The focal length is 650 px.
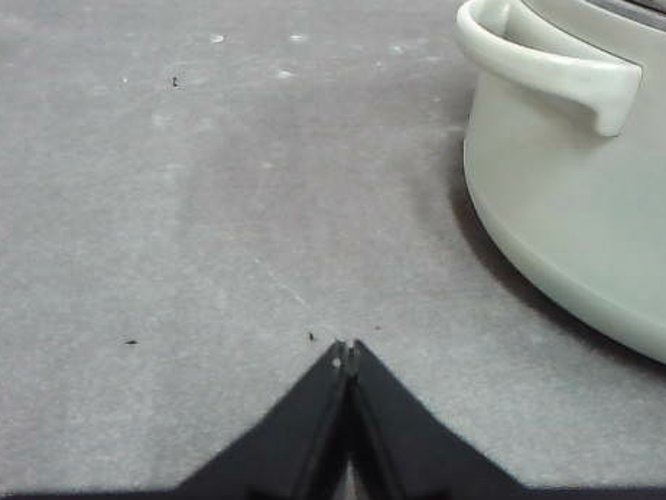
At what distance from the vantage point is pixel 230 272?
0.990ft

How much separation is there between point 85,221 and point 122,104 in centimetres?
12.8

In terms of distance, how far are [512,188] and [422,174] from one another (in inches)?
4.37

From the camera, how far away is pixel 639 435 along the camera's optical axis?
239 millimetres

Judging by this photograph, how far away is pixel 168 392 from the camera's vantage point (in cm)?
24.7

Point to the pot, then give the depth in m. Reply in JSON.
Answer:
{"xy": [655, 172], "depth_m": 0.208}

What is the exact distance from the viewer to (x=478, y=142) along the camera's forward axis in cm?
29.2

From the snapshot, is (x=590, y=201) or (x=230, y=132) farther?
(x=230, y=132)

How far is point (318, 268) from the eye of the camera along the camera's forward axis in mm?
306

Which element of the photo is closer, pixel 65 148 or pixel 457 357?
pixel 457 357

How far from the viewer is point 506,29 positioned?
0.243 m

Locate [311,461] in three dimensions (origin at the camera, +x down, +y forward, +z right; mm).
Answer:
(27, 86, -3)

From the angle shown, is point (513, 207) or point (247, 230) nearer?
point (513, 207)

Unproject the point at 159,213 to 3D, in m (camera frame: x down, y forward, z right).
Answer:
(-0.019, 0.335, -0.088)

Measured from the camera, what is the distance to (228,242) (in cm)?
31.9

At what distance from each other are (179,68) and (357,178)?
187mm

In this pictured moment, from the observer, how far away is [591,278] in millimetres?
246

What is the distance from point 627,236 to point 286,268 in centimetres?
14.7
